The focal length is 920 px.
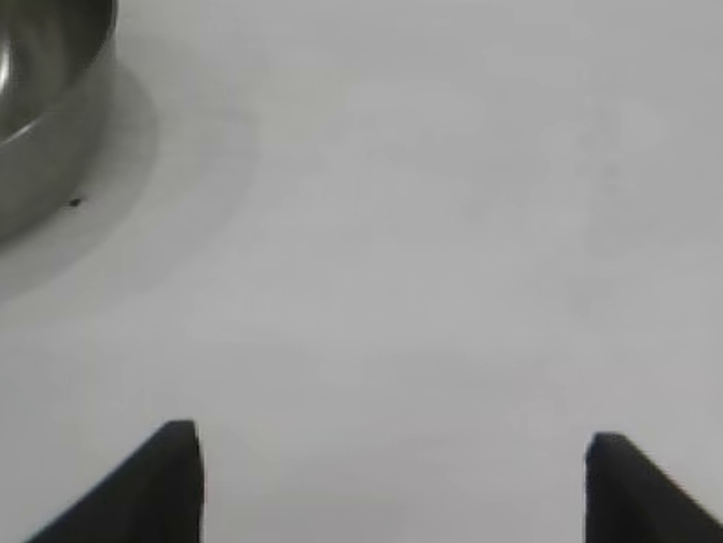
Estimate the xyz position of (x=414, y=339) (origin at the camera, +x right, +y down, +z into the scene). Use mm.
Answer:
(23, 29, 399)

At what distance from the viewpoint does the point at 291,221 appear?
448 mm

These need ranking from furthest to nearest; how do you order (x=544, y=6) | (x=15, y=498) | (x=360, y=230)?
(x=544, y=6), (x=360, y=230), (x=15, y=498)

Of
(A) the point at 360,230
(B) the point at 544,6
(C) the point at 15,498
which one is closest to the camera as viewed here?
(C) the point at 15,498

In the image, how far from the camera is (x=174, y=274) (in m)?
0.431

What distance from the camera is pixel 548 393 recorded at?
37.7cm

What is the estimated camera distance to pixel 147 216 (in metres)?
0.456

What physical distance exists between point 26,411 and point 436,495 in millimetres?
170

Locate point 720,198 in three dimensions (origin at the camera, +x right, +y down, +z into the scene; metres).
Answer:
(0.174, -0.035, 0.443)

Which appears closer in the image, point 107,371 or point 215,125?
point 107,371

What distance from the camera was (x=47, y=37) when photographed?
1.643 ft

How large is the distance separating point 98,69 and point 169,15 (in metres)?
0.156

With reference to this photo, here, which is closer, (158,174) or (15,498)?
(15,498)

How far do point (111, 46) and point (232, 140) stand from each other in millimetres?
84

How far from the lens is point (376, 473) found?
359 millimetres

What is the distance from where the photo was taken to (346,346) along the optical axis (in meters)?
0.398

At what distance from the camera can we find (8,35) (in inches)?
20.07

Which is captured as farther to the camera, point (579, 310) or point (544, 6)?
point (544, 6)

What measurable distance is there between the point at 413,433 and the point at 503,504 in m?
0.045

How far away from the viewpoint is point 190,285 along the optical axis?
1.395 feet

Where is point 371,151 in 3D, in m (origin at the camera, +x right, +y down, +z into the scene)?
(0.005, -0.062, 0.478)

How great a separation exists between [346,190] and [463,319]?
0.098 m

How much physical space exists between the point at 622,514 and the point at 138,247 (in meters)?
0.367
